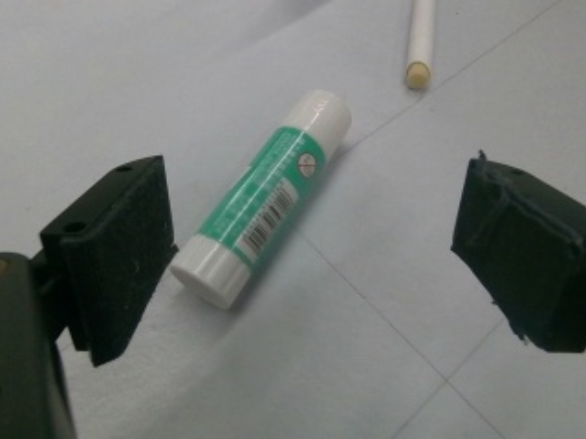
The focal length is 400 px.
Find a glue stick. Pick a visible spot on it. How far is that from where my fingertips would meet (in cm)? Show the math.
Where the fingertips would meet: at (305, 202), depth ≈ 10.8 cm
Glue stick: at (213, 266), depth ≈ 13.0 cm
Forward = object depth - fingertip depth = 13.0 - 10.8 = 2.2 cm
Right of the fingertips ≈ -2.9 cm
Down from the fingertips ≈ 2.0 cm
Total distance = √(forward² + right² + down²) = √(2.2² + (-2.9)² + 2.0²) = 4.2 cm
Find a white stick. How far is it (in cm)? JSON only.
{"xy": [418, 79], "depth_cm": 19.6}
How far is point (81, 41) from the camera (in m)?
0.237
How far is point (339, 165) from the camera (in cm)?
17.8
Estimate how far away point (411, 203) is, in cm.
16.7
